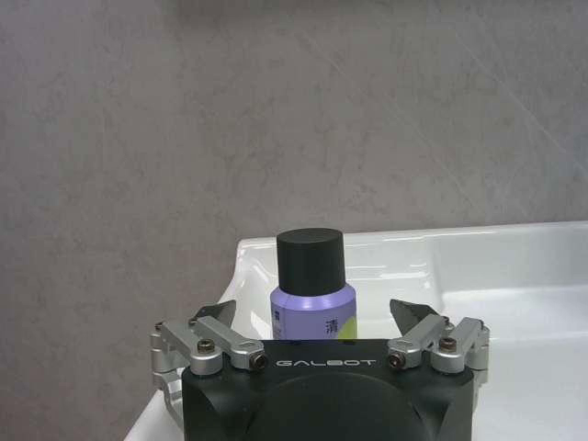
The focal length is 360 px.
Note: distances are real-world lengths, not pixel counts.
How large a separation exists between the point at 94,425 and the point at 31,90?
450mm

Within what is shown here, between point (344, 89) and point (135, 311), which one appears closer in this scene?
point (344, 89)

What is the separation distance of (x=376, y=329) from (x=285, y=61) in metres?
0.300

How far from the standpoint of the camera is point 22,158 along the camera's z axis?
43.5 centimetres

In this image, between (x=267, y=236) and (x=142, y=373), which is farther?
(x=142, y=373)

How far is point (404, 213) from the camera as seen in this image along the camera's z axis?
42.2 cm

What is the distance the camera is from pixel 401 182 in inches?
16.33

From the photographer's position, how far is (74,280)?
1.519ft

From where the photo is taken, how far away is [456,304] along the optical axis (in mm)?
382

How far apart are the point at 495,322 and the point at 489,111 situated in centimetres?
22.5

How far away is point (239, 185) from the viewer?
1.400 ft

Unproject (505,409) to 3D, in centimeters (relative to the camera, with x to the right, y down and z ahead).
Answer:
(16.2, 14.2, 27.7)

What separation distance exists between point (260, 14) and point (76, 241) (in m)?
0.350

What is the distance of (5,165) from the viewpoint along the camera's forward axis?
0.438 m

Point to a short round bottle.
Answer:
(311, 294)

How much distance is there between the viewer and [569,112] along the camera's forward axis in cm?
38.9

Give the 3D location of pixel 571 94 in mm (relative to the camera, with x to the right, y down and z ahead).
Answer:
(295, -141, 386)

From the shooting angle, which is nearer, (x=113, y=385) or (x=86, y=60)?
(x=86, y=60)
